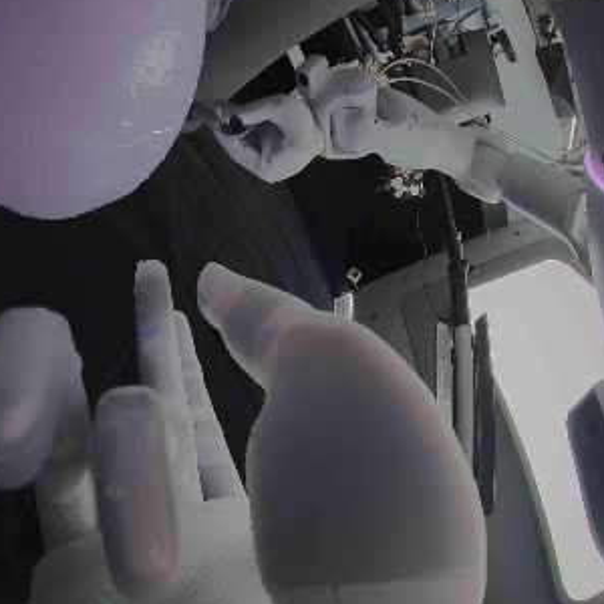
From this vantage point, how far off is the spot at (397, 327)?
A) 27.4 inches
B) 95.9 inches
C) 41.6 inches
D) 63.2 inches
B)
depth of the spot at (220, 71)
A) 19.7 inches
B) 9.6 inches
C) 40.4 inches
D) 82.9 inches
A)
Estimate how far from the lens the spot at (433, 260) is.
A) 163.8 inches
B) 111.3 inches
B)
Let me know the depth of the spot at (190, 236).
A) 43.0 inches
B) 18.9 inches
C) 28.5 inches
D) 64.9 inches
A)
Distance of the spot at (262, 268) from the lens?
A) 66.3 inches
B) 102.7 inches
A)
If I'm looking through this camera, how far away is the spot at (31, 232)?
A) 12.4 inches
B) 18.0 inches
B)
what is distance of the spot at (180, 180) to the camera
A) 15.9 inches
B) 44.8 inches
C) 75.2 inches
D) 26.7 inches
B)
